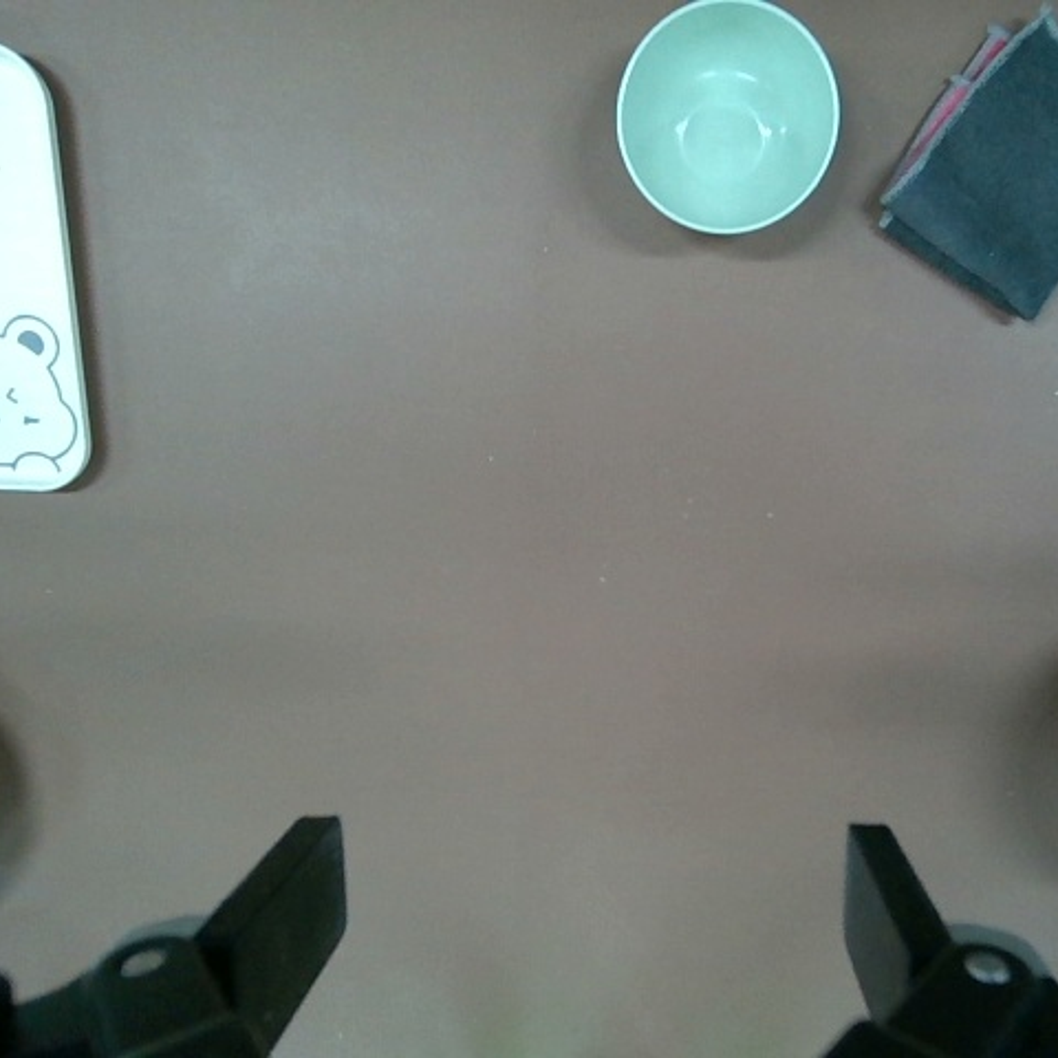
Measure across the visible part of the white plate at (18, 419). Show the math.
Actual size ≈ 26.2 cm
Edges: (18, 56), (18, 488)
Apparent size = 488 - 56 = 432 px
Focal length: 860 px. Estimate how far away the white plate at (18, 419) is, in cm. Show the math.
Depth = focal length × actual size / apparent size = 860 × 26.2 / 432 = 52.2 cm
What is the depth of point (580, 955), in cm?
61.7
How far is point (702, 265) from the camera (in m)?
0.519
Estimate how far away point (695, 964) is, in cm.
61.6
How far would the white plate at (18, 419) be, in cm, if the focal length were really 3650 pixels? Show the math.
Depth = focal length × actual size / apparent size = 3650 × 26.2 / 432 = 221.4 cm
